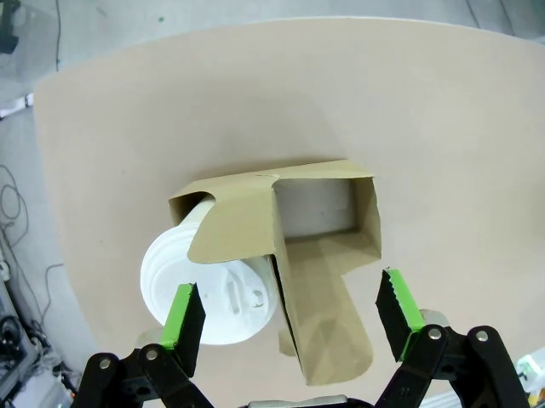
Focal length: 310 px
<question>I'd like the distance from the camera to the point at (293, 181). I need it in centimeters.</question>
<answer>Roughly 34.4 cm from the viewpoint.</answer>
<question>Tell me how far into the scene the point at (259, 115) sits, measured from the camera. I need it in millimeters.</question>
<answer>327 mm.</answer>
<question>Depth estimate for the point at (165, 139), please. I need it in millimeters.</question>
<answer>Maybe 331 mm.</answer>
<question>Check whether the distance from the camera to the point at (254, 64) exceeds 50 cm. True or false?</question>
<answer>false</answer>
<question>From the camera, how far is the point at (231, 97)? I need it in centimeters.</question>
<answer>Roughly 32.2 cm.</answer>
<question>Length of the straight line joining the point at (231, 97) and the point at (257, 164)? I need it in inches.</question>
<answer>Estimated: 3.2 in.</answer>
